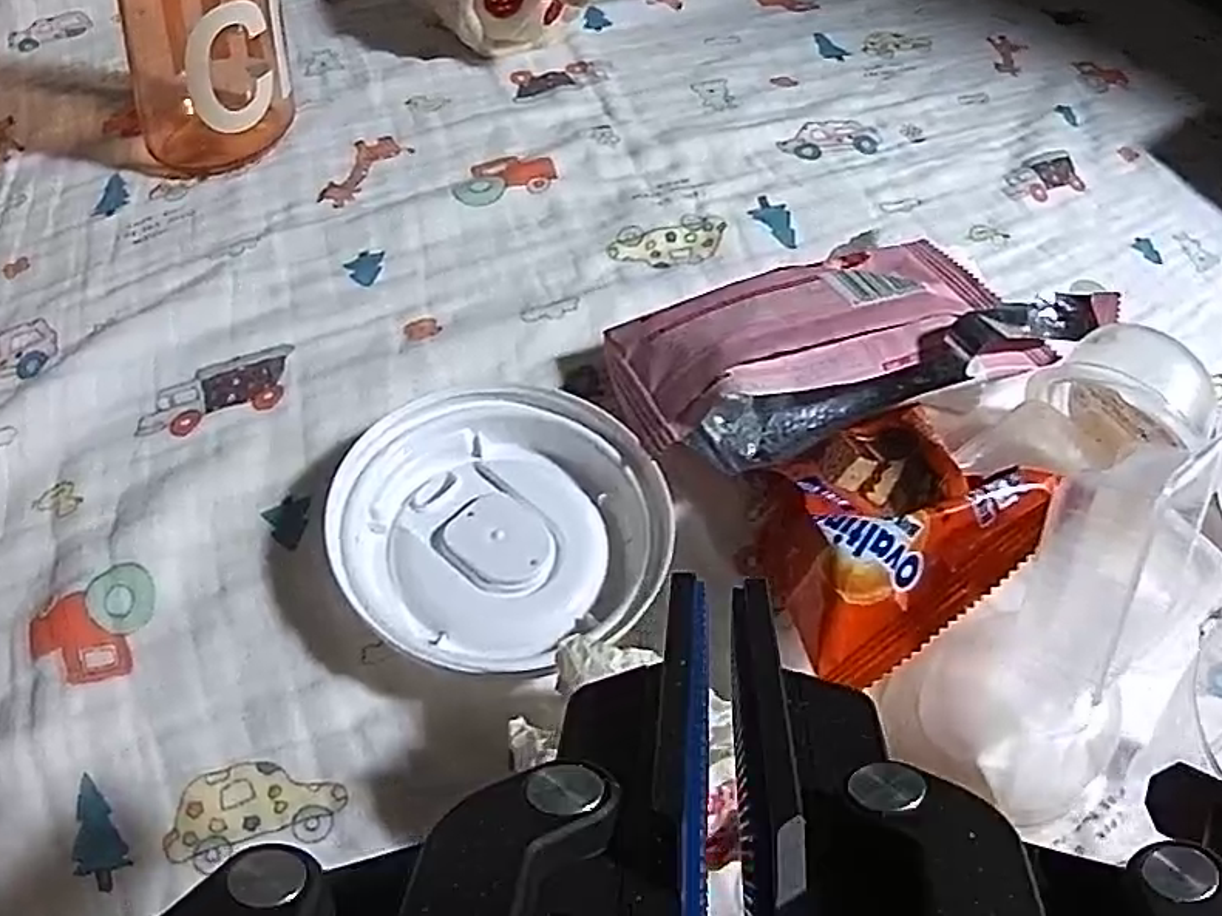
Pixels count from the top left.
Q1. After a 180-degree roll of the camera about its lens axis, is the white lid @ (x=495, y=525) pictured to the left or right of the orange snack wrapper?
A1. Right.

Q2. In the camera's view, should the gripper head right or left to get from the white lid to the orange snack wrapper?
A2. Right.

